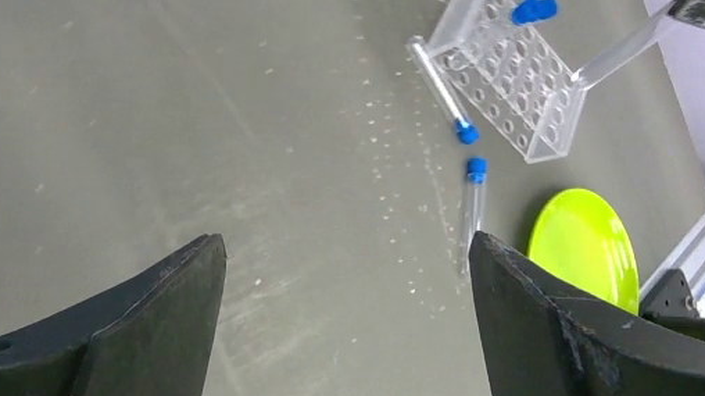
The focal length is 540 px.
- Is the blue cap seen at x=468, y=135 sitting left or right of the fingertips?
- right
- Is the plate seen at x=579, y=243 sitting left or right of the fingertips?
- right
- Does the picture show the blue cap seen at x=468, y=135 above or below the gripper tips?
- above
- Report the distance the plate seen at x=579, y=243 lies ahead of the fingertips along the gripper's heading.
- 0.174 meters
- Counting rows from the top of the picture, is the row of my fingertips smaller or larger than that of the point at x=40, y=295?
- smaller
